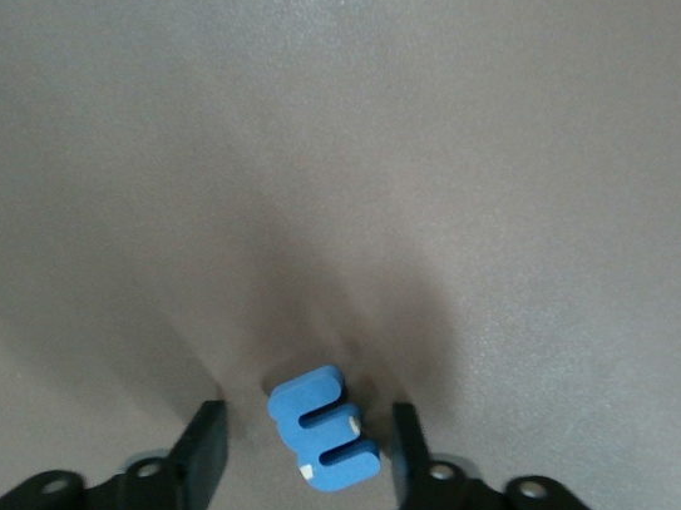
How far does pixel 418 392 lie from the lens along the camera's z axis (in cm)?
14.9

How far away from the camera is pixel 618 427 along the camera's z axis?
147mm

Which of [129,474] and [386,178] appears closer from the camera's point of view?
[129,474]

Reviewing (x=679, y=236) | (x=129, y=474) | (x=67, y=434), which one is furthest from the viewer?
(x=67, y=434)

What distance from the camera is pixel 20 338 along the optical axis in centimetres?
15.4

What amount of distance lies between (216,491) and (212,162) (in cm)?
10.7

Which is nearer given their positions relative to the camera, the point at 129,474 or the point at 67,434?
the point at 129,474

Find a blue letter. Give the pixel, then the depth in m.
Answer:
(325,431), 0.147 m

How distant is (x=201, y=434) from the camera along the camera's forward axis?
13.5cm

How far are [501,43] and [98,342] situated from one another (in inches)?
5.87

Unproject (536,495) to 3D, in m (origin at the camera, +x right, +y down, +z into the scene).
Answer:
(0.042, 0.052, 0.103)

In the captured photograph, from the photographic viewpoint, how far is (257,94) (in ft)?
0.453

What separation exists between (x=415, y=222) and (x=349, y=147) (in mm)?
29

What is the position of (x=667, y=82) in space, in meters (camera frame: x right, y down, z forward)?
(0.088, -0.047, 0.131)

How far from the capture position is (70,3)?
137mm

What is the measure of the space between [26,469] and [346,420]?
0.367ft

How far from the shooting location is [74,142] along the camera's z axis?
5.64 inches

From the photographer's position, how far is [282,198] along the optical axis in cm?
14.2
